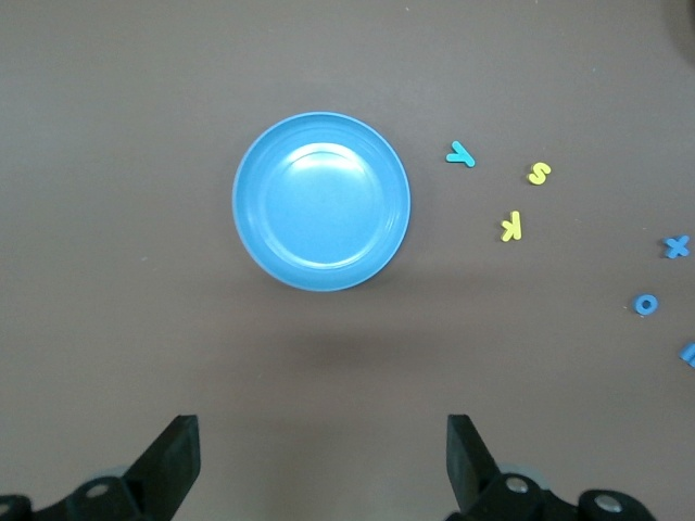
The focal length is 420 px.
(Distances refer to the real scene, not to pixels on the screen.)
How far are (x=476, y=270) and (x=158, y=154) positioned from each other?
39.7 cm

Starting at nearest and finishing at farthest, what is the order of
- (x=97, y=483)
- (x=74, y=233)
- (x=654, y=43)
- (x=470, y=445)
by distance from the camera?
(x=97, y=483)
(x=470, y=445)
(x=654, y=43)
(x=74, y=233)

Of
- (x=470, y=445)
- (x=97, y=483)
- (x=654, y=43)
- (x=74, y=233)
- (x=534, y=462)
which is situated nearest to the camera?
(x=97, y=483)

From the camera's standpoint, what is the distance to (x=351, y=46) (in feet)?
1.499

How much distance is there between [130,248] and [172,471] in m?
0.444

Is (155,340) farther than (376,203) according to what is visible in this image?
Yes

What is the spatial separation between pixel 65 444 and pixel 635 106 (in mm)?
822

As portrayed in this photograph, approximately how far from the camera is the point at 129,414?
0.552m

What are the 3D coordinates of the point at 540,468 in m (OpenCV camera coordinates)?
(0.250, 0.268, 0.551)

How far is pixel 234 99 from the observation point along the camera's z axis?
0.471 meters

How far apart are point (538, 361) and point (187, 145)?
1.628 feet

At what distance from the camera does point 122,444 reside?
1.842ft

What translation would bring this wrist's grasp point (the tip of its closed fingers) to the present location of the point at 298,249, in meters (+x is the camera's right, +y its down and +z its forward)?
(-0.052, -0.081, 0.331)

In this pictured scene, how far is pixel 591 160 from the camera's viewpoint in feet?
1.552

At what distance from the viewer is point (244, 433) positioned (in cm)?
55.3

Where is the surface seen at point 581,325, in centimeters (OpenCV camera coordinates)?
(28.2, 7.3, 51.1)

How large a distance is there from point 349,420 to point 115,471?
329mm

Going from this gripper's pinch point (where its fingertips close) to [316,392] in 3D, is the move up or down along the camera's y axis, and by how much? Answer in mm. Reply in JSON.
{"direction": "down", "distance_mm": 100}

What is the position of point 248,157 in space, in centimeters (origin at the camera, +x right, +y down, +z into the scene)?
(-11.2, -11.7, 45.9)

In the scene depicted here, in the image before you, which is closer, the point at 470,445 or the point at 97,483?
the point at 97,483

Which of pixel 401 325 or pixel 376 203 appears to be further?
pixel 401 325

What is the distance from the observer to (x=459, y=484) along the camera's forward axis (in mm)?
128

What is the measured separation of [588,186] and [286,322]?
1.279ft

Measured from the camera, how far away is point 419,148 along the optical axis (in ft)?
1.562

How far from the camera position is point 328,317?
1.701ft

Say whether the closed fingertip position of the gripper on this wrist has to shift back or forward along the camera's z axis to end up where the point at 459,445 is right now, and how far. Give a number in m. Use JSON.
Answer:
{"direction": "back", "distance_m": 0.034}

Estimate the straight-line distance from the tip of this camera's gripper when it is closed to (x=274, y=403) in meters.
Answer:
0.406
